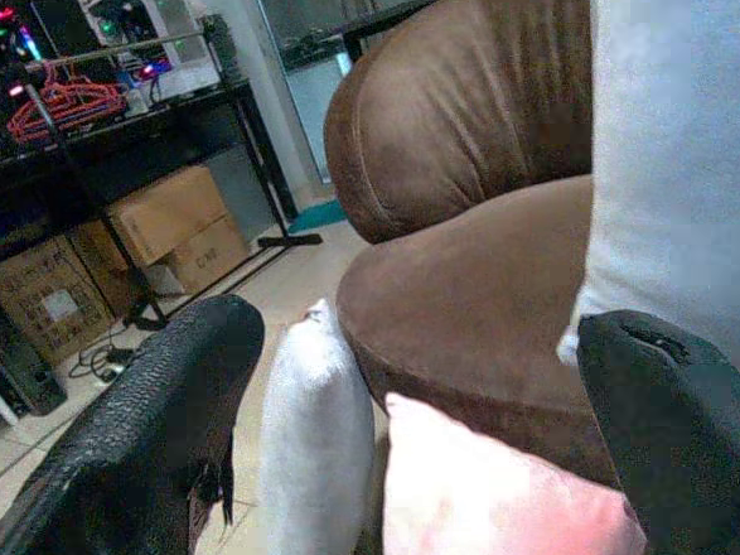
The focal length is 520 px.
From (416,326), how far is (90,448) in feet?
1.732

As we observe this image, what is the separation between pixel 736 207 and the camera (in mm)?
256

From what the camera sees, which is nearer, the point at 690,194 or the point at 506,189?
the point at 690,194

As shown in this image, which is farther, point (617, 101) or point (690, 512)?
point (617, 101)

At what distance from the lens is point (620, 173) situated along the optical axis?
307 millimetres

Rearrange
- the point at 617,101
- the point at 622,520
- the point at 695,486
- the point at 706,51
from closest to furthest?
the point at 695,486 < the point at 706,51 < the point at 617,101 < the point at 622,520

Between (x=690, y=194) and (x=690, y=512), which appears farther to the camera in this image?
(x=690, y=194)

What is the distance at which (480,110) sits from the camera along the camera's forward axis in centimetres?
85.4

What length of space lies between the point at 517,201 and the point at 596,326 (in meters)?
0.726

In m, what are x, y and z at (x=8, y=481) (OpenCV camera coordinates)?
(-0.919, 0.517, 1.292)

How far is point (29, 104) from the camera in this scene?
5.002 ft

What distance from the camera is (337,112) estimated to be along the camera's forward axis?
32.50 inches

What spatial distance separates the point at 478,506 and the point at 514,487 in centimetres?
3.9

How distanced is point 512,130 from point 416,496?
2.022ft

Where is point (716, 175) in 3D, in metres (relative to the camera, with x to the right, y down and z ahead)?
(0.177, -0.052, 0.259)

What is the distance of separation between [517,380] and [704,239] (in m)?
0.240

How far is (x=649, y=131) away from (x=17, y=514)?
316mm

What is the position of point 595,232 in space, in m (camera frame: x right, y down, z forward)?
(0.152, -0.030, 0.344)

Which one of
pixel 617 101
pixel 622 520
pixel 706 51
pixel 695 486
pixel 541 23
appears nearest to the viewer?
pixel 695 486

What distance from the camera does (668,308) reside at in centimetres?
29.7

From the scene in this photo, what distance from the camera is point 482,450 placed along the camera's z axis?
1.550 ft

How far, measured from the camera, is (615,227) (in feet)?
1.054

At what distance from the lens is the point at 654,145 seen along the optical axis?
0.923 ft
